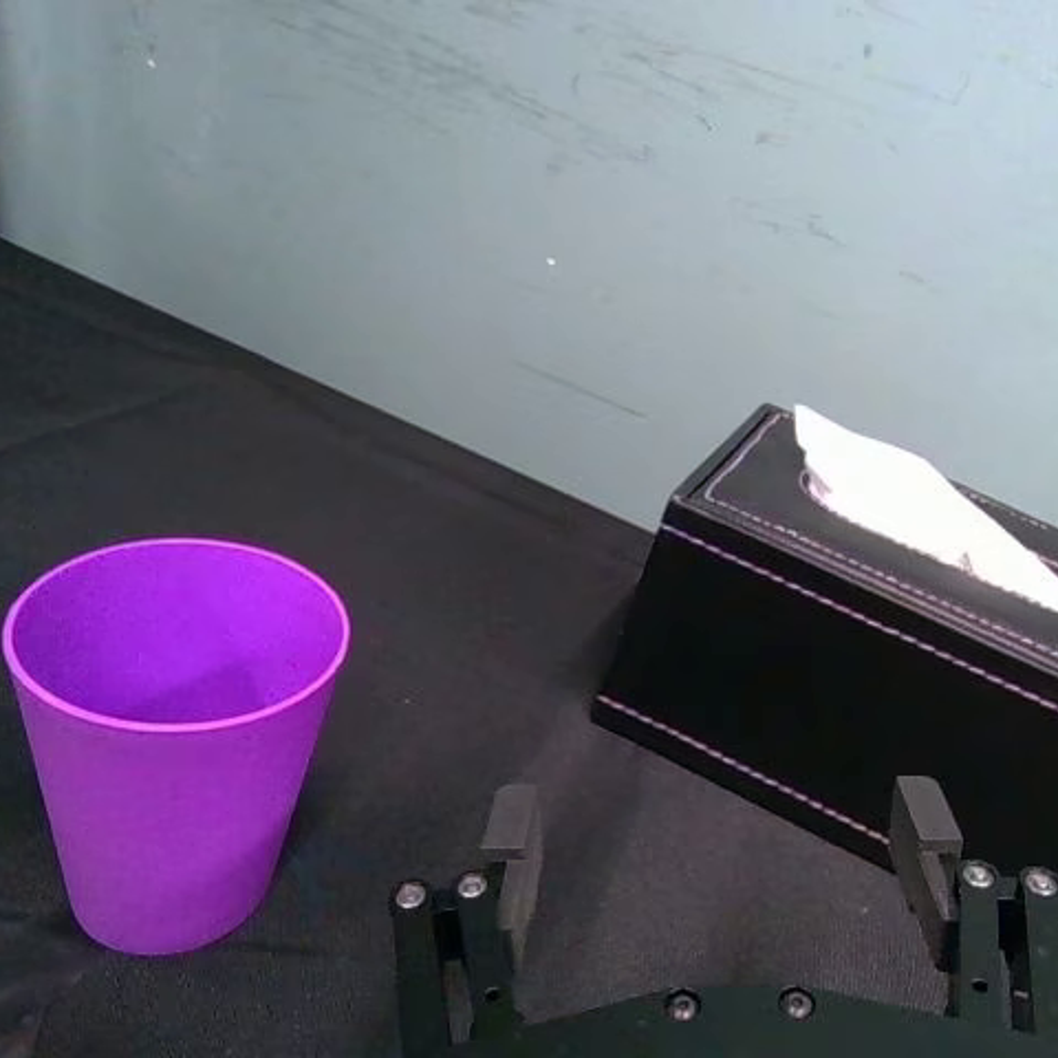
* **the purple cup near column 168, row 748 real-world length:** 9.4cm.
* **farthest of the tissue box near column 940, row 660 and the purple cup near column 168, row 748:** The tissue box.
